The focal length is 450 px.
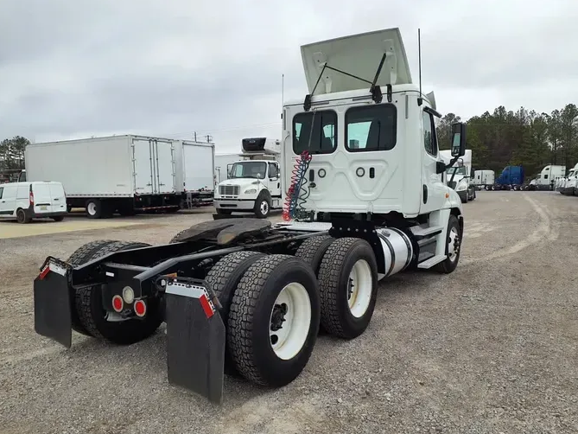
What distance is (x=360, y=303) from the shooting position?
15.2ft

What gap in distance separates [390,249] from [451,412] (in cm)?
253

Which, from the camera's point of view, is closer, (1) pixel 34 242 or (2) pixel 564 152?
(1) pixel 34 242

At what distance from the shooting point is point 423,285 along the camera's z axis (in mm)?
6580

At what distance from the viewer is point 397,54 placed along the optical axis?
6.01 metres

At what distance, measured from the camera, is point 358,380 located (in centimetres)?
348

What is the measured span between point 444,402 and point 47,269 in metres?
3.20

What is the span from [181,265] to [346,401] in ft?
5.28

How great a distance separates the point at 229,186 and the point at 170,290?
1571 cm

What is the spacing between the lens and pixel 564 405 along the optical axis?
3094 millimetres

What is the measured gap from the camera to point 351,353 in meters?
4.03

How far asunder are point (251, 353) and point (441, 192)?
4.76 m

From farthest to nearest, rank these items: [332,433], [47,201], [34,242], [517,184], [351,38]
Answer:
[517,184] > [47,201] > [34,242] > [351,38] > [332,433]

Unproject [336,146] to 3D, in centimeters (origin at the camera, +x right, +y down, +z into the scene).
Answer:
(68, -100, 634)

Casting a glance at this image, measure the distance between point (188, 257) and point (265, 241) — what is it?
1.10 m

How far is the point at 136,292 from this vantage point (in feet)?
10.6

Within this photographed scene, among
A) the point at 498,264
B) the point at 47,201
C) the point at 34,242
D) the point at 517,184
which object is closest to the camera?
the point at 498,264

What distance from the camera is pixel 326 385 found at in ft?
11.2

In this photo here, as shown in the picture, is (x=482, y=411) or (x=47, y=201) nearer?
(x=482, y=411)

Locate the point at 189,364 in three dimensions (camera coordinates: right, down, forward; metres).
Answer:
(-0.64, 0.95, 2.89)

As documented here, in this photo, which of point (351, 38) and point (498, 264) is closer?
point (351, 38)

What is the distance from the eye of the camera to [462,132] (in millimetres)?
6357

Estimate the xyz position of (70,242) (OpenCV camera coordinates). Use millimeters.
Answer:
(-5703, 664, 11642)
